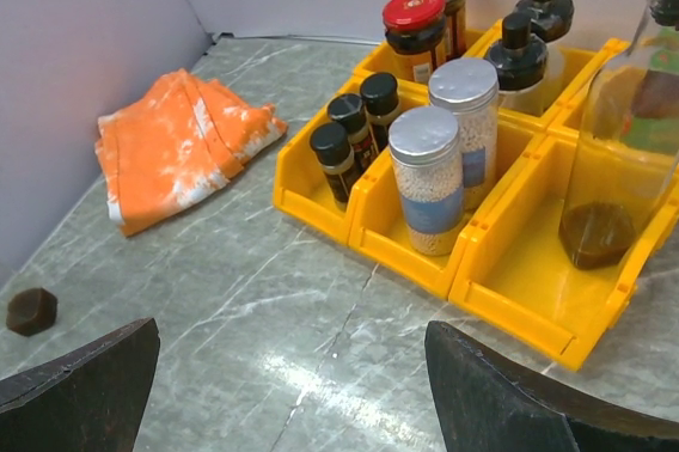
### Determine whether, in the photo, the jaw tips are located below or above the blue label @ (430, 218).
below

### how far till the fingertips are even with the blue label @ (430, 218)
around 238 mm

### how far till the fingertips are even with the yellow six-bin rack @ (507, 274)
around 212 mm

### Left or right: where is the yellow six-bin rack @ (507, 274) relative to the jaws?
right

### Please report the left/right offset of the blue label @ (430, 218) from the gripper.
right 120 mm

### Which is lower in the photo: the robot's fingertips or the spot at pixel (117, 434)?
the spot at pixel (117, 434)

